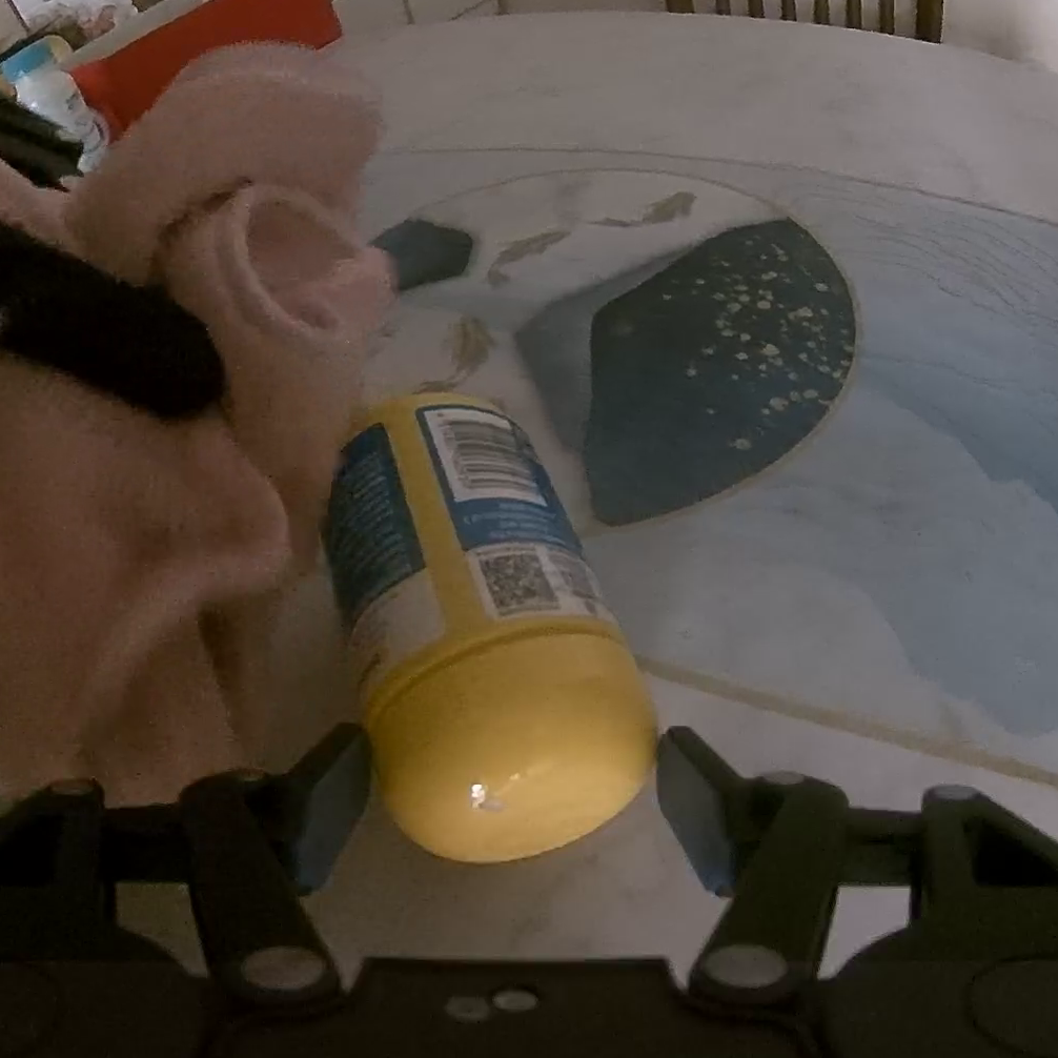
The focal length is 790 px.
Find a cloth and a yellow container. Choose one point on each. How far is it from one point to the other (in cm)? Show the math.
Cloth: pixel (115, 495), depth ~ 10.2 cm
Yellow container: pixel (493, 632), depth ~ 13.3 cm
Gap across the image ~ 5.8 cm
Depth gap = 13.3 - 10.2 = 3.1 cm
Distance = sqrt(gap across the image**2 + depth gap**2) = sqrt(5.8**2 + 3.1**2) = 6.6 cm
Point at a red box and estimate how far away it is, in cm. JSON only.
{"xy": [220, 22], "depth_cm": 57.2}
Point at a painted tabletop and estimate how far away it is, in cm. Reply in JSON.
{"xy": [1009, 264], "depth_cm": 28.8}
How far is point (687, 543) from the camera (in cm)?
23.3
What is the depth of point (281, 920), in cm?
6.2
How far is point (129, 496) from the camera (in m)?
0.103
